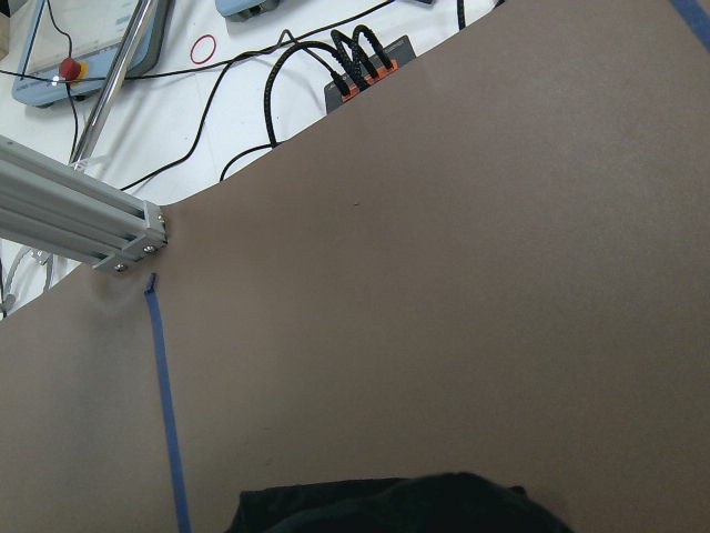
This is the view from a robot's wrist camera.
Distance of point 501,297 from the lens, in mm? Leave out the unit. 282
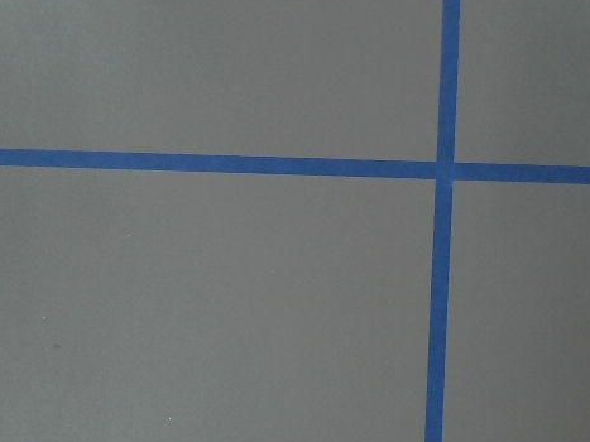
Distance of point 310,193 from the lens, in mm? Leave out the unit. 339
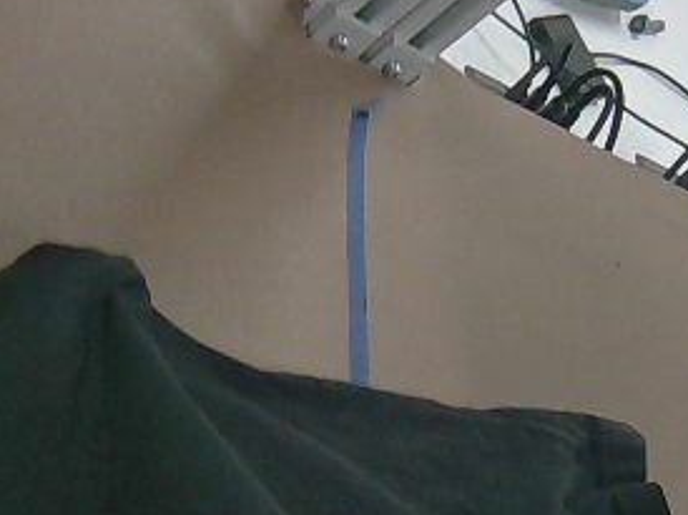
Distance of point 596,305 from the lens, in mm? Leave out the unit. 613
